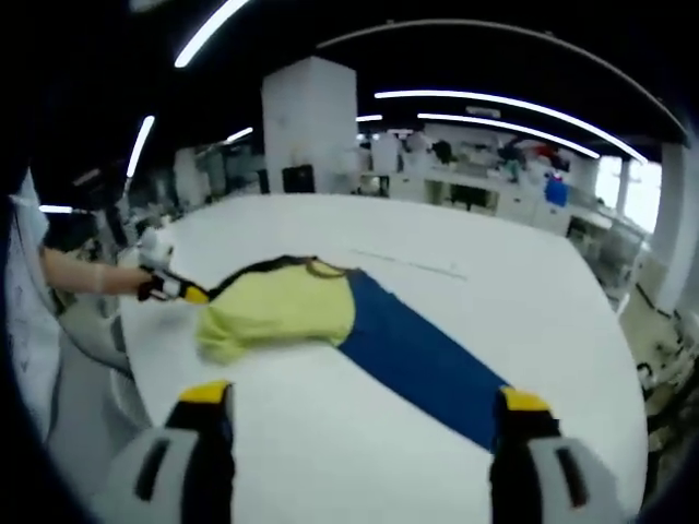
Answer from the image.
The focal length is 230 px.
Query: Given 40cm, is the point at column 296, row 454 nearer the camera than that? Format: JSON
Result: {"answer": true}
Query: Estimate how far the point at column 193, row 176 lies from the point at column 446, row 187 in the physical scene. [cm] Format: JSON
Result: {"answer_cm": 570.0}
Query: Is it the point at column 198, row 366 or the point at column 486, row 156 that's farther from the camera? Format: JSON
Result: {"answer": "point at column 486, row 156"}
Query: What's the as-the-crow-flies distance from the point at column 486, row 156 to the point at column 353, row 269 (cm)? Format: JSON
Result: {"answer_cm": 615.1}
